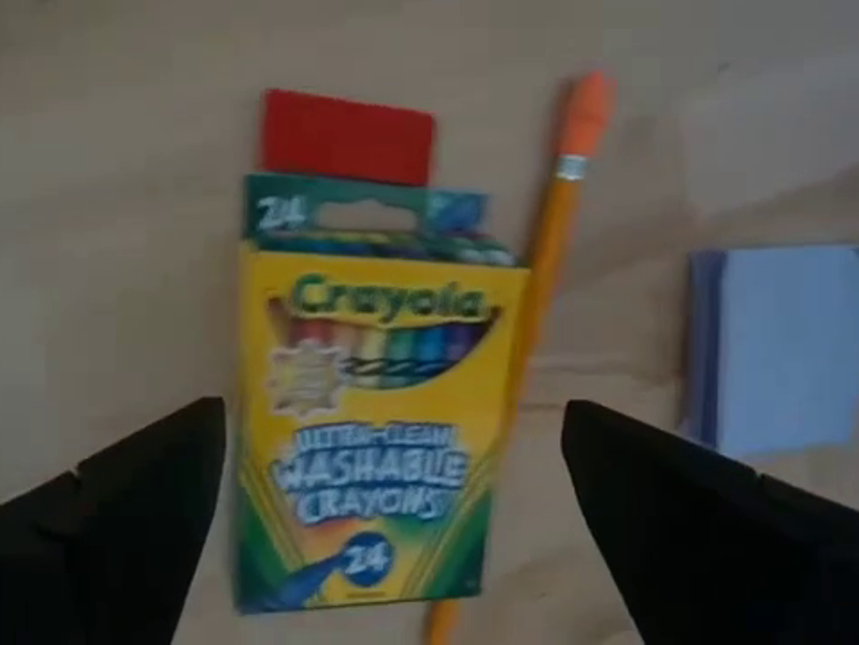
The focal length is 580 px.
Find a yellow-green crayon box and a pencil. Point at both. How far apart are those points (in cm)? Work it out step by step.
Yellow-green crayon box: at (374, 328), depth ≈ 14.5 cm
Pencil: at (593, 95), depth ≈ 16.9 cm
Gap in the image plane ≈ 9.4 cm
Depth gap = 16.9 − 14.5 = 2.4 cm
Straight-line distance = √(gap in the image plane² + depth gap²) = √(9.4² + 2.4²) = 9.7 cm
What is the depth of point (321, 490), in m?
0.152
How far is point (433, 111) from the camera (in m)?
0.164
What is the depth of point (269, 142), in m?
0.155
